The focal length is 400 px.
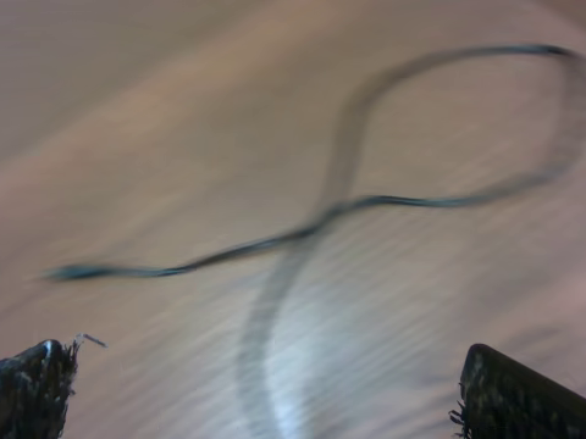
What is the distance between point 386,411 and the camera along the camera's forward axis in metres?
0.240

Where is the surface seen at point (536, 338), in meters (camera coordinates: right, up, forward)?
(0.143, -0.070, 0.241)

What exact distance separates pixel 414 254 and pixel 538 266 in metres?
0.075

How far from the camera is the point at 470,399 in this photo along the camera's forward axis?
0.315ft

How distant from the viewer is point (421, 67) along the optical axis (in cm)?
33.6

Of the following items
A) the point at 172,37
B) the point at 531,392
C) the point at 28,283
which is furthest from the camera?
the point at 172,37

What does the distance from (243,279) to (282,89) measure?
0.579ft

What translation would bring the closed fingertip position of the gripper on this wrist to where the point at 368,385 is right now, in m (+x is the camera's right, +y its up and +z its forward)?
(0.052, -0.069, 0.153)

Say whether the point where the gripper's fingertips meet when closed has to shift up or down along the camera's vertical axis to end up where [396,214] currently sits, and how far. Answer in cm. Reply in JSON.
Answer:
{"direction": "up", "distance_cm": 3.8}

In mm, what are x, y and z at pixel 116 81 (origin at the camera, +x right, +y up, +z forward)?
(-183, 143, 397)

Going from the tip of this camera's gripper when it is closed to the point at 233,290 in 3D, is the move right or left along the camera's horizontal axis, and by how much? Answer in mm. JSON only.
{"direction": "left", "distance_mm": 38}

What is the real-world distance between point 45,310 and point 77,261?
0.150 ft

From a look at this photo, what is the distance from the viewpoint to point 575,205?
0.267 m

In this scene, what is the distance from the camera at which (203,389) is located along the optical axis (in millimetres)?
265

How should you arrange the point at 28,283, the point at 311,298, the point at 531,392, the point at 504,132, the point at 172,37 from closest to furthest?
1. the point at 531,392
2. the point at 311,298
3. the point at 504,132
4. the point at 28,283
5. the point at 172,37

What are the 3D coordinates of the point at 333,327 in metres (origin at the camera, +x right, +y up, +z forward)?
(0.027, -0.072, 0.265)

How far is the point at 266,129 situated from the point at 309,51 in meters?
0.091

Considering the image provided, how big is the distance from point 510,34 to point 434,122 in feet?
0.343

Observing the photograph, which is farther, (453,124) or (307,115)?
(307,115)

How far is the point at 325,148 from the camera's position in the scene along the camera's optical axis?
0.322 metres

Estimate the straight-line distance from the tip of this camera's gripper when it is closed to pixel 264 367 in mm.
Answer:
181

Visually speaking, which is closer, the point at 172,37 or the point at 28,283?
the point at 28,283

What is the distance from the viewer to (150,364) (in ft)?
0.917

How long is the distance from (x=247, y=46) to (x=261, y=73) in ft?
0.136

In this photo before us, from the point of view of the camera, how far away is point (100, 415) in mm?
272

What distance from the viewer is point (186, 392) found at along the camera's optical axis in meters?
0.267
